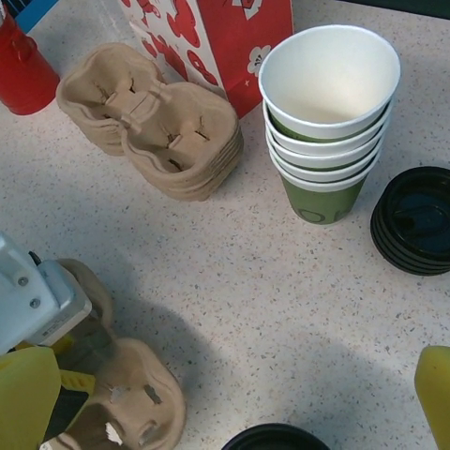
- If only the left half of the picture were kept, would the green cup at pixel (321,203) be cropped out?
= yes
- Looking from the camera, where would a wedge on the black lid at pixel (433,211) stop it from drifting sideways into the green cup at pixel (321,203), left or right?
= left
